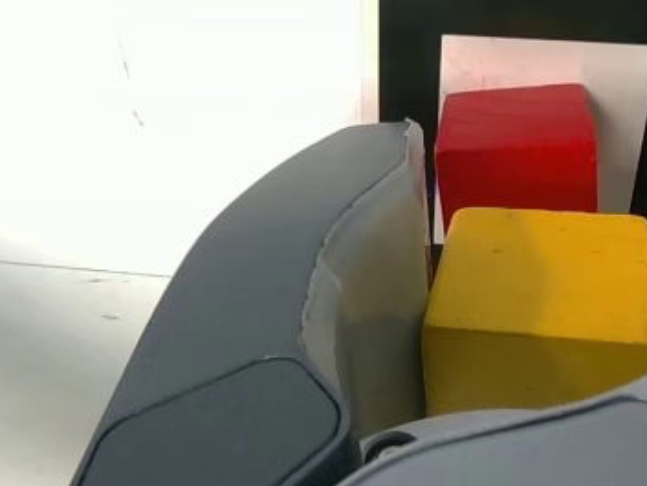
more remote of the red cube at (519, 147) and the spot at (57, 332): the spot at (57, 332)
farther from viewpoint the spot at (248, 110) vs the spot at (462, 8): the spot at (248, 110)
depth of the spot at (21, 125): 242 mm
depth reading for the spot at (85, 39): 220 mm
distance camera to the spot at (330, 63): 207 mm
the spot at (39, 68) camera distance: 229 mm
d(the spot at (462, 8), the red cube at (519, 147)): 47 mm
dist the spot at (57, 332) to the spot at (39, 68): 107 mm
